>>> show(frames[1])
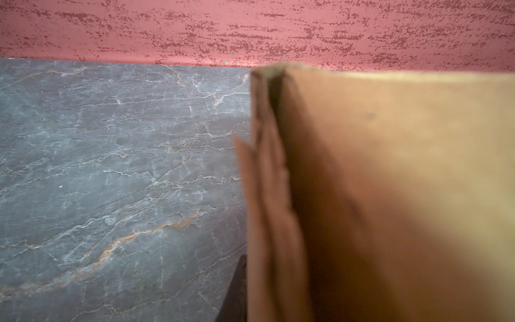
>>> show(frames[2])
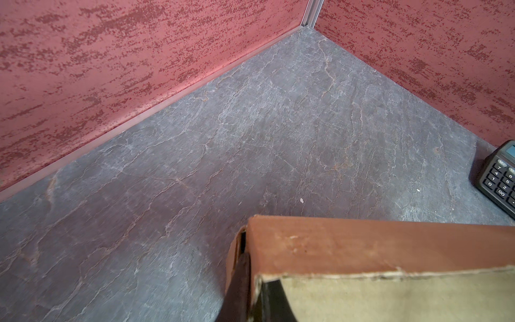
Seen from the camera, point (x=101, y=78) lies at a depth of 0.249 meters.
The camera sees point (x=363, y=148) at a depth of 0.362 meters.
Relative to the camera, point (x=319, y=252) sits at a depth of 0.084 meters.
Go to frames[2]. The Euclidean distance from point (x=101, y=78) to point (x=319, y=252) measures 0.327 meters.
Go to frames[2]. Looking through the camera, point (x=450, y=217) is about 0.320 meters away.
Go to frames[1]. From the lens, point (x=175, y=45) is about 0.317 meters away.
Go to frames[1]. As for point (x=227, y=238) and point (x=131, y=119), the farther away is point (x=131, y=119).
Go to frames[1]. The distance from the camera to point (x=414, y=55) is 0.338 meters.
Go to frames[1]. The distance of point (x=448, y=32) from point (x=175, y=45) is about 0.470 meters.
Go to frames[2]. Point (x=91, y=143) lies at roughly 0.274 meters from the camera.
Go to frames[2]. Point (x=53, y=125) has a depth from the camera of 0.242 meters.
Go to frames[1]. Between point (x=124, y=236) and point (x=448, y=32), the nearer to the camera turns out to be point (x=124, y=236).
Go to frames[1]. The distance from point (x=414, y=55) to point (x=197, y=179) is 0.437 meters.
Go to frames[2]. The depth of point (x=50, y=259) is 0.205 meters.
